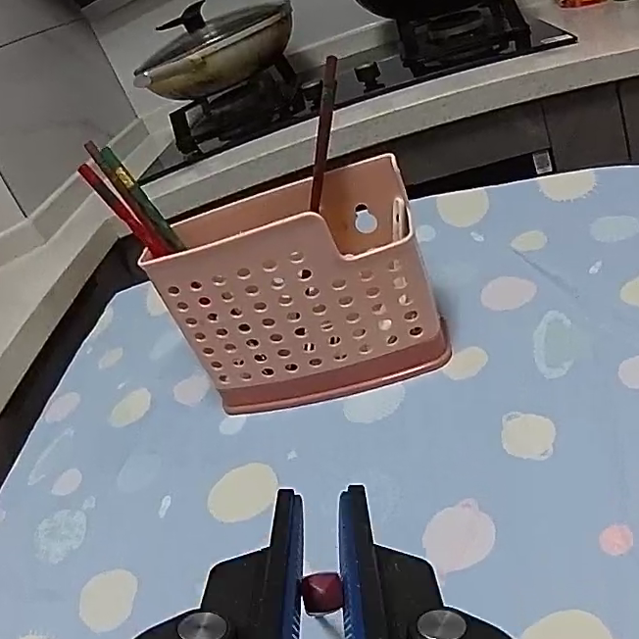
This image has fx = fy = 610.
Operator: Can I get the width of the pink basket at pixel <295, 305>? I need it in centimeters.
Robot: Something like 17.8 centimeters.
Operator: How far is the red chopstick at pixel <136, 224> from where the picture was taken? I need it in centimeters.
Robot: Around 42.4 centimeters.
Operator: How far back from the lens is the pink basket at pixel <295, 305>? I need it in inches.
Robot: 16.2 inches or so.
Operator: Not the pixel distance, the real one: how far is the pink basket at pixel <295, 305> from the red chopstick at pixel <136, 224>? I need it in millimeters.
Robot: approx 134 millimeters
